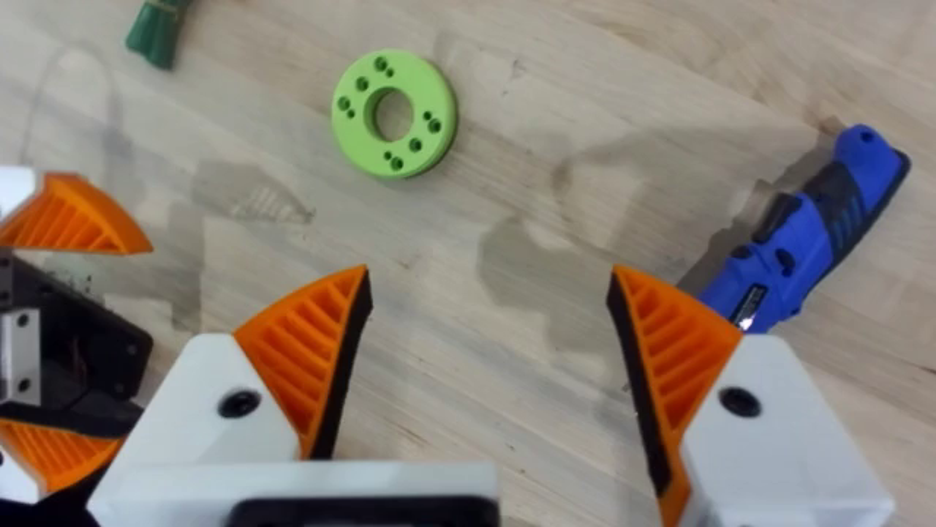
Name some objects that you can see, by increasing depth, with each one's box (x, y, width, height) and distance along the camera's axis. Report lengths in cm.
1. blue utility knife: [699, 124, 212, 208]; 32.2 cm
2. green plastic ring: [332, 50, 126, 129]; 37.9 cm
3. dark green object: [126, 0, 66, 70]; 40.6 cm

